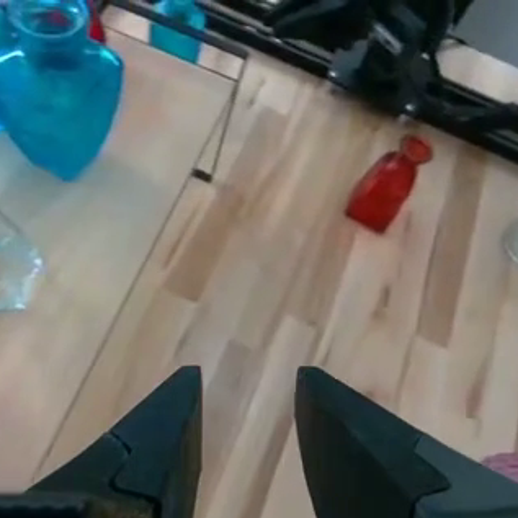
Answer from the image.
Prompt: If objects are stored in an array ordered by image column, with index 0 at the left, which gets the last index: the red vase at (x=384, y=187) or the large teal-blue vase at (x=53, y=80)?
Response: the red vase

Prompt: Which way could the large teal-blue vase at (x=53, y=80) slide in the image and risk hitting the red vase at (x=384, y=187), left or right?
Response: right

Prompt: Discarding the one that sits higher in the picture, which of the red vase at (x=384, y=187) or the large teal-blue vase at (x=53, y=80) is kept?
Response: the red vase

